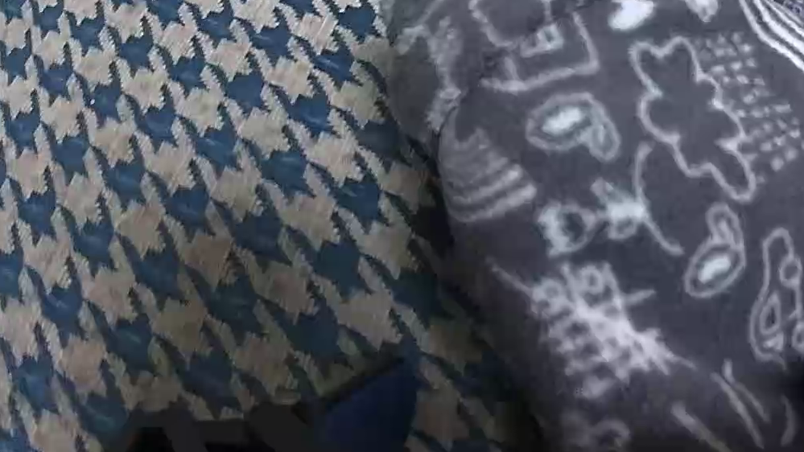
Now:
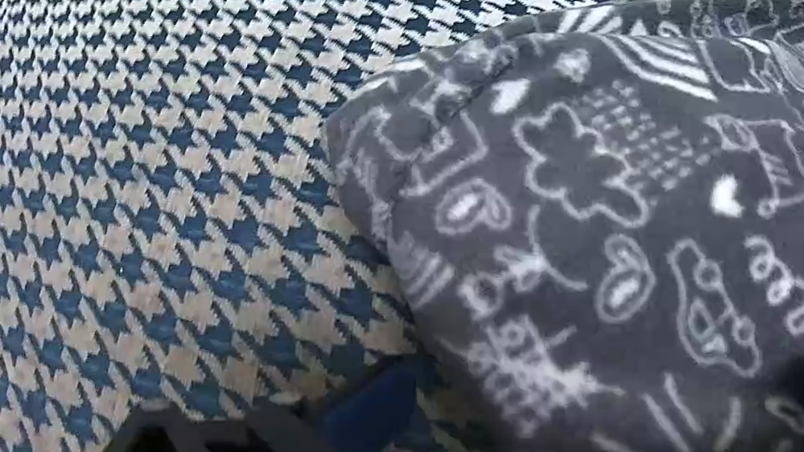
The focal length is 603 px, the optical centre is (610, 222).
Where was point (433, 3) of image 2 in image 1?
out of view
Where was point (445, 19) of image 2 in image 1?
out of view
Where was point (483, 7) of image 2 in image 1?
out of view
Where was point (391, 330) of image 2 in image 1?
[396, 237]
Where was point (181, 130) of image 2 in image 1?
out of view
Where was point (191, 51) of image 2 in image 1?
out of view
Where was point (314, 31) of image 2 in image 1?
out of view
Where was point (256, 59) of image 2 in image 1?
out of view
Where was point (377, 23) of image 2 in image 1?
out of view
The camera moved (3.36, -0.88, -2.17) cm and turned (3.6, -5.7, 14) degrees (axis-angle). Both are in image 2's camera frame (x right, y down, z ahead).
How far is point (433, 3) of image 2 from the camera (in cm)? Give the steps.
Match in image 1: out of view, so can't triangulate
Estimated depth ≈ 30.2 cm
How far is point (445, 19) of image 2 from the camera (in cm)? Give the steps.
Match in image 1: out of view, so can't triangulate
Estimated depth ≈ 29.5 cm
